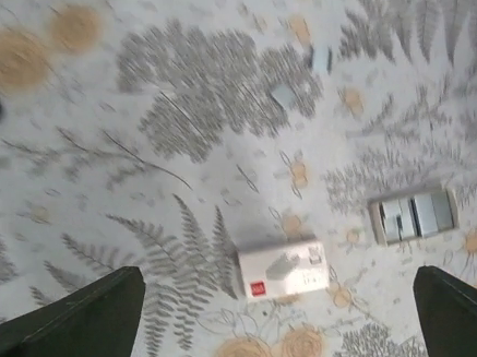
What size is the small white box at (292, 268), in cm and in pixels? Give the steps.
True size ≈ 5.4 cm
Opposite edges: (241, 278), (326, 263)
Apparent size = √((326 - 241)² + (278 - 263)²) = 86 px
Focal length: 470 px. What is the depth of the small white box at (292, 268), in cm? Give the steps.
Depth = focal length · true size / apparent size = 470 · 5.4 / 86 = 29.5 cm
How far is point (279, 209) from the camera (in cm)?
31.2
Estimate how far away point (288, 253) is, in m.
0.297
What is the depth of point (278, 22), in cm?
31.0
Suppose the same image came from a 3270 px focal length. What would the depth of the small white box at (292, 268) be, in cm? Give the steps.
Depth = focal length · true size / apparent size = 3270 · 5.4 / 86 = 205.3 cm
